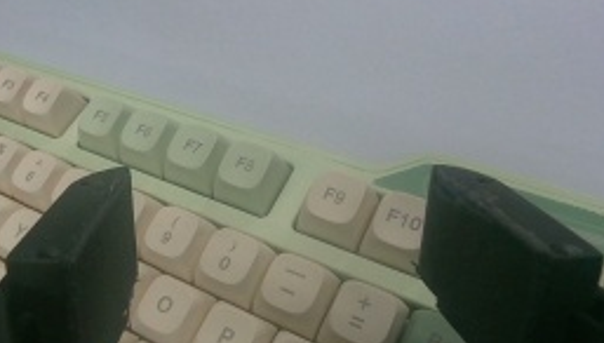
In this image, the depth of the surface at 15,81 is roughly 0.183 meters.
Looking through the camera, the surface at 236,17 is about 0.260 meters away.
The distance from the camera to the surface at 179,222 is 0.141 meters.
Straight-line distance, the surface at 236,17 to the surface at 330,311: 0.180 meters.
